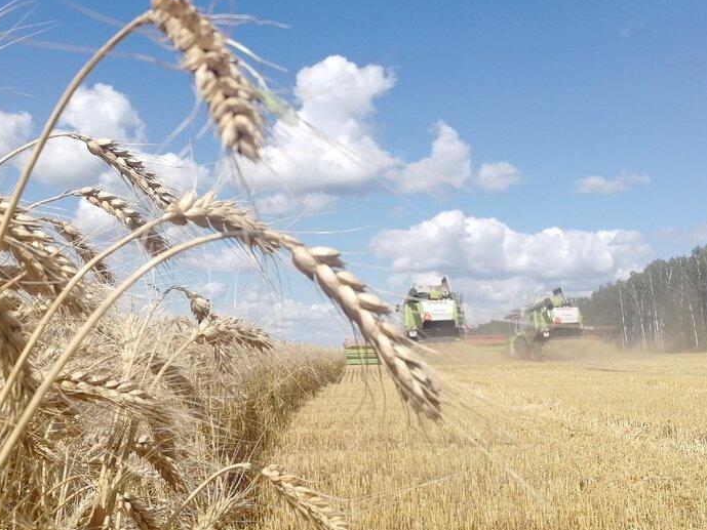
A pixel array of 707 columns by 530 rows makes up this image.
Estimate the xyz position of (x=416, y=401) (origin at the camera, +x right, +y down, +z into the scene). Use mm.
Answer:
(88, 195, 1152)

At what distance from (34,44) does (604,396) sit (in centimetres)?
1629

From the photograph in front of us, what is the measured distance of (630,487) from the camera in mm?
7632

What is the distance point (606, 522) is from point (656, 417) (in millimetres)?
7068

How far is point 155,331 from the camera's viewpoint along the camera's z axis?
9.54 feet

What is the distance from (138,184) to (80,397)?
483 millimetres

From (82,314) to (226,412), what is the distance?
5.74 meters

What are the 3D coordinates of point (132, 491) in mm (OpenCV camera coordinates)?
(-671, 690, 2373)

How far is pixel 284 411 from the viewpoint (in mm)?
13857

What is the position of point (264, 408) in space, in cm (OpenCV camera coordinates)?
(-131, 210, 1161)

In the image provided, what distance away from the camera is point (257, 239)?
1.28 m

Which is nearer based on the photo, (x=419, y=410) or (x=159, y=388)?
(x=419, y=410)

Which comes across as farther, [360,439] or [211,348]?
[360,439]

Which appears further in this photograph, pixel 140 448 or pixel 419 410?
pixel 140 448

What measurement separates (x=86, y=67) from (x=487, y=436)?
810 millimetres

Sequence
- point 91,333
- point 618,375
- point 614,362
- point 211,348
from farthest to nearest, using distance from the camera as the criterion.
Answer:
point 614,362
point 618,375
point 211,348
point 91,333

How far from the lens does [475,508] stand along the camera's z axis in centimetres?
667

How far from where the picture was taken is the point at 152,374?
2396 millimetres

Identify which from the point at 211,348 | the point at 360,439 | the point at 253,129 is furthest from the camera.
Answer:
the point at 360,439

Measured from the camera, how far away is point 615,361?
35.0 metres

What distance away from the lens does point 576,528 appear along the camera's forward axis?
623 centimetres

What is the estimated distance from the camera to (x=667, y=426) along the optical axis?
39.1ft

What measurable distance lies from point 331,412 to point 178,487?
12268mm
